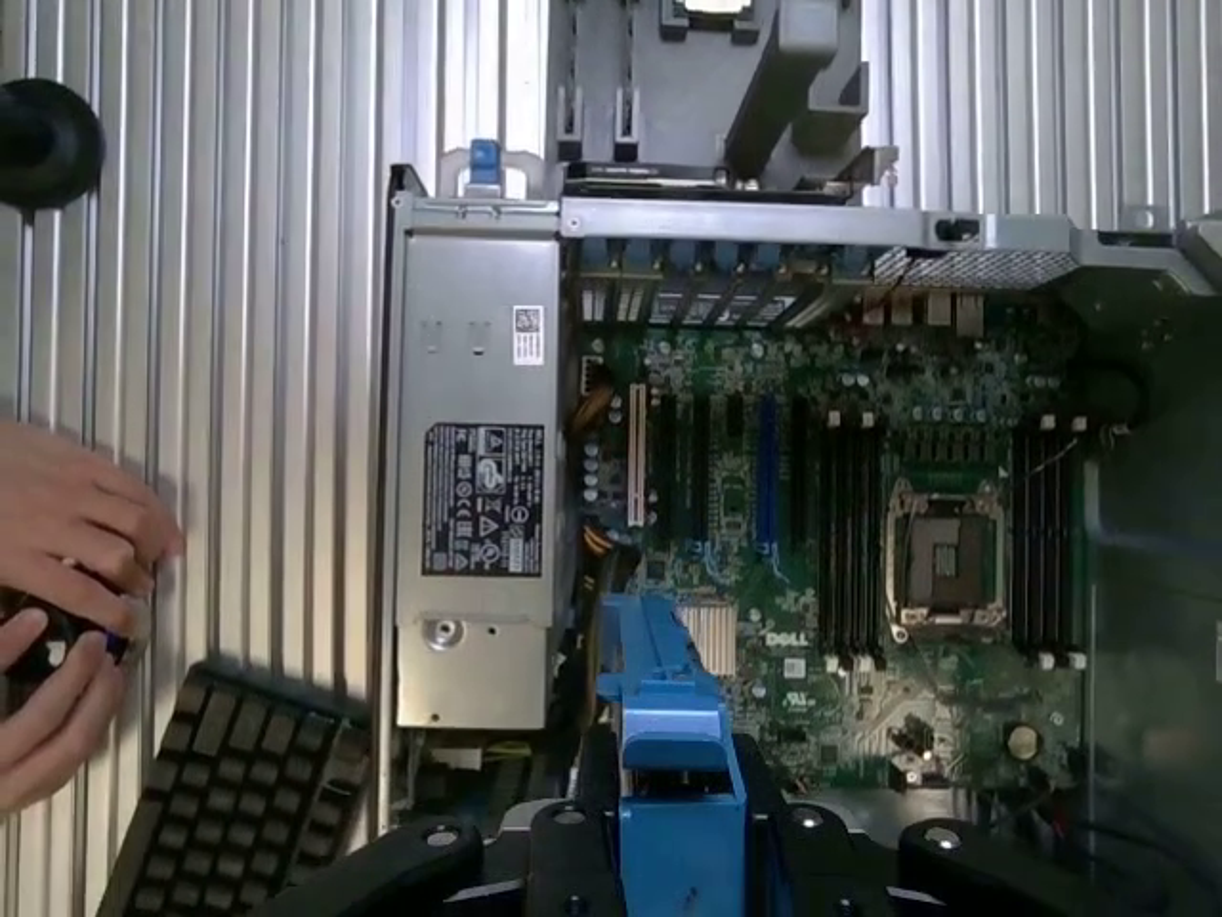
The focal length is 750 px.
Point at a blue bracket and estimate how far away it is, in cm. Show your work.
Pixel: (680, 835)
Endpoints: (622, 762), (732, 749)
Size in the image = √((732 − 622)² + (762 − 749)²) = 111 px
True size ≈ 1.6 cm
Depth = focal length × true size ÷ size in the image = 750 × 1.6 ÷ 111 = 10.8 cm
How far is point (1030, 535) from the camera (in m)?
0.475
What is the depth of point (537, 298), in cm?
32.1
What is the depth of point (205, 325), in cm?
48.0
